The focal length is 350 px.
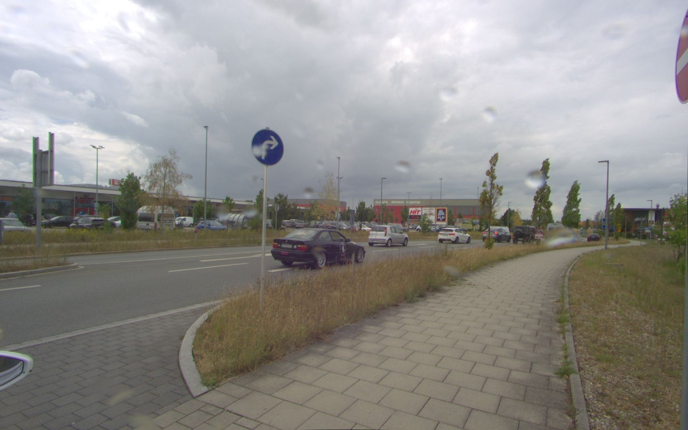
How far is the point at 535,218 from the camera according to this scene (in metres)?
29.8

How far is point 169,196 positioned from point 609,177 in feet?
113

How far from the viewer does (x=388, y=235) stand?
944 inches

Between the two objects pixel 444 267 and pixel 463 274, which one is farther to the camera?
pixel 463 274

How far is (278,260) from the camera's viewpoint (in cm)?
1210

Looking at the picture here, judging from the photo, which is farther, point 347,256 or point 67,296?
point 347,256

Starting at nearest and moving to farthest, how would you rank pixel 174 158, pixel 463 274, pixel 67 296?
pixel 67 296 < pixel 463 274 < pixel 174 158

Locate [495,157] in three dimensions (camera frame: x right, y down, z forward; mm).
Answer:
(8594, -3511, 19991)

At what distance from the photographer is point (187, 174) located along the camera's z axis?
26317mm

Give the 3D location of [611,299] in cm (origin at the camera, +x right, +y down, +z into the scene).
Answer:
(557, 157, 734)

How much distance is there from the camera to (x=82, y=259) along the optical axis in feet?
41.2

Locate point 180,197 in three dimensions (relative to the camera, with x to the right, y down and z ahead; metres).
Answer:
(-11.97, -1.70, 25.60)

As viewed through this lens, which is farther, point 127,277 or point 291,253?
point 291,253

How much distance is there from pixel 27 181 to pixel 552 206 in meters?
70.2

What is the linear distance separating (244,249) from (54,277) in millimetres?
10648

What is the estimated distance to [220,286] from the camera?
842 centimetres

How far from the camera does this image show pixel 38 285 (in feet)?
25.2

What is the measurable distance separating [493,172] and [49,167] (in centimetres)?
2157

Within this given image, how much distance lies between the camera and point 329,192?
1579 inches

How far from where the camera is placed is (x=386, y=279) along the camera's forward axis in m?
9.13

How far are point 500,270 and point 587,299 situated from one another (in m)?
5.47

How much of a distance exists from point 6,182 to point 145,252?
5366 centimetres

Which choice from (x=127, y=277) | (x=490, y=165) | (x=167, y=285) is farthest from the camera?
(x=490, y=165)
